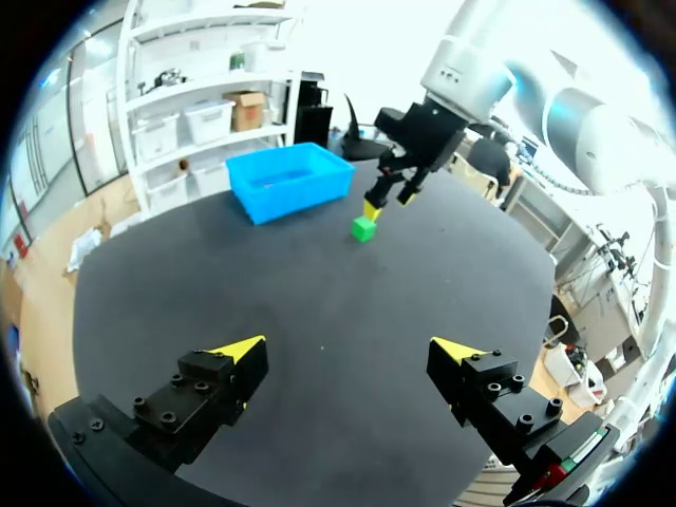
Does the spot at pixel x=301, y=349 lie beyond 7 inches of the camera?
yes
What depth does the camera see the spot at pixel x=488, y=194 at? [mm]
1459 millimetres
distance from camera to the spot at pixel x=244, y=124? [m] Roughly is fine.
1.12 metres
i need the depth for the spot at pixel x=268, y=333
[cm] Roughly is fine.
25 centimetres
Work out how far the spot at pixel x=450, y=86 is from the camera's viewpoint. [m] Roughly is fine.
0.16 metres
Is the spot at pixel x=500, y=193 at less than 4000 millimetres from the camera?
yes
